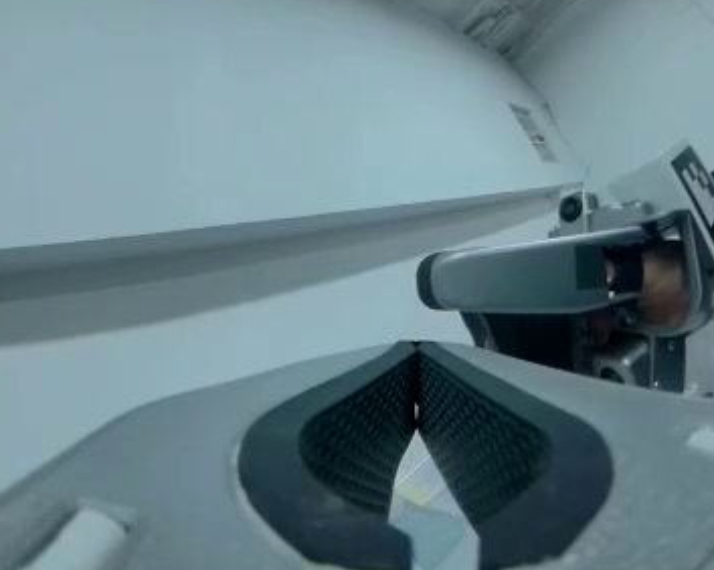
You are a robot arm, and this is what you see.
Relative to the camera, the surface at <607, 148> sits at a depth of 190.9 centimeters.
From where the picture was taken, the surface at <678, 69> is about 114.0 centimeters away.
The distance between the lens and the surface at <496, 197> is 137.8 centimeters.
